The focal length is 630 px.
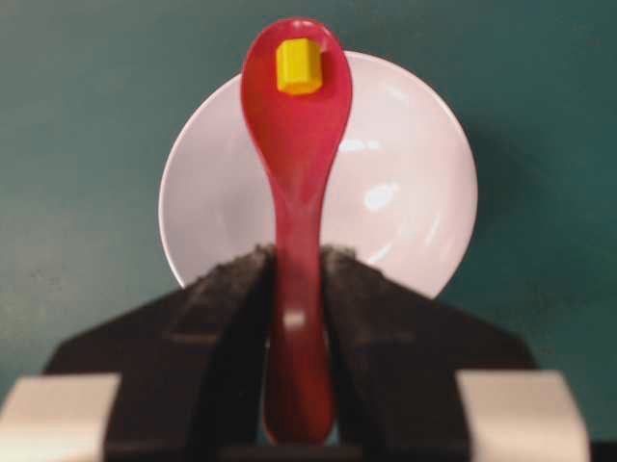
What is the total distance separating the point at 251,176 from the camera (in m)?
0.359

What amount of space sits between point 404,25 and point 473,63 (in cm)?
5.2

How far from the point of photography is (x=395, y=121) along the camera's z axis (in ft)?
1.112

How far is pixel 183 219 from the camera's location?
12.67 inches

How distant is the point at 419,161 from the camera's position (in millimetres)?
333

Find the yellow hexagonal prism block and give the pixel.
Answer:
(299, 67)

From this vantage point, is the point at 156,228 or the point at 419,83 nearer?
the point at 419,83

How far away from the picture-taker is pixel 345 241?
34.3 centimetres

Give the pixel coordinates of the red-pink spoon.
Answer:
(297,144)

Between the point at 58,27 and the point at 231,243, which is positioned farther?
the point at 58,27

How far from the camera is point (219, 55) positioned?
417mm

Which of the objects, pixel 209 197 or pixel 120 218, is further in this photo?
pixel 120 218

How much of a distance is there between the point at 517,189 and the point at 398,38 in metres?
0.124

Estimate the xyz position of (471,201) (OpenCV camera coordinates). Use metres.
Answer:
(0.077, -0.018, 0.288)

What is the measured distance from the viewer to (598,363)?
31.1cm

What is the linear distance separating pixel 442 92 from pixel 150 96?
0.190 metres

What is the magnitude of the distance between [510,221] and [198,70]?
0.731 feet

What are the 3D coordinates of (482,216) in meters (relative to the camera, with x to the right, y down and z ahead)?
(0.099, -0.013, 0.348)

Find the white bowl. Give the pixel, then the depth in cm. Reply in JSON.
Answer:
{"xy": [404, 193], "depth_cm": 34.3}

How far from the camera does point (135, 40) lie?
0.435m
